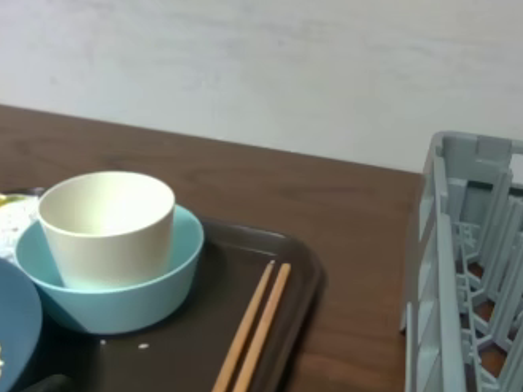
Question: Hey, how wide's the white cup?
A: 1.5 in
B: 2.6 in
Answer: B: 2.6 in

Question: Distance of the black tray from the lens?
A: 24.1 in
B: 17.0 in
C: 12.1 in
Answer: C: 12.1 in

